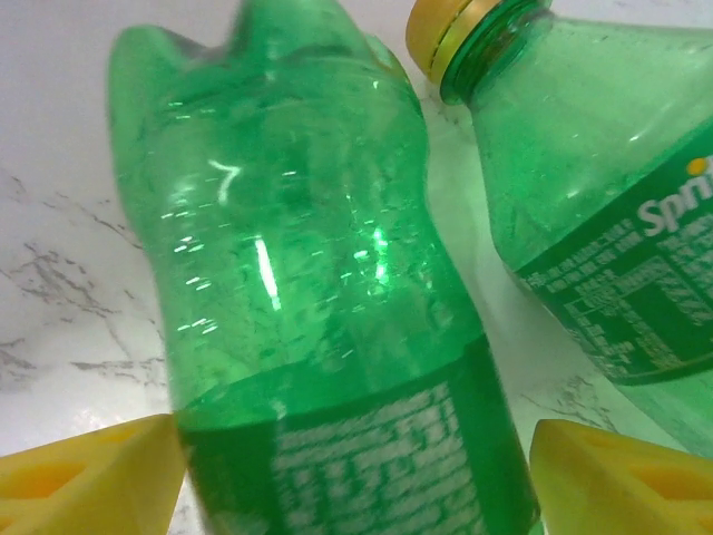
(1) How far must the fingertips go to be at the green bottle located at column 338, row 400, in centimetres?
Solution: 2.8
